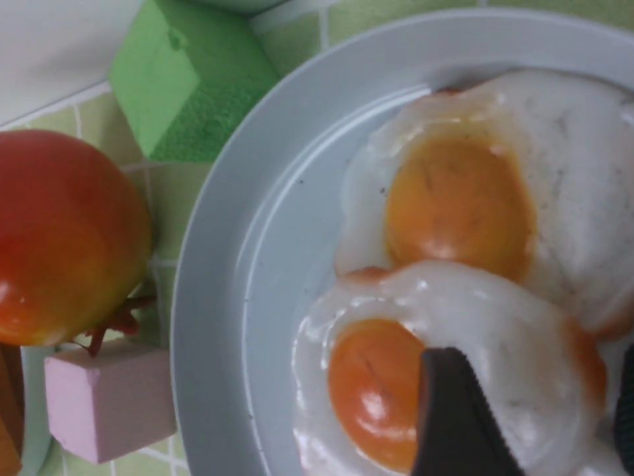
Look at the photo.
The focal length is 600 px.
Q1. Say the depth of pixel x=618, y=67.
A1. About 4.6 in.

Q2. Depth check: is pixel x=570, y=446 in front of pixel x=191, y=277 from the camera's point of view? Write 1 for yes and 0 for no.
A2. 1

Q3. Estimate the camera's range to pixel x=77, y=65.
A3. About 9.4 in.

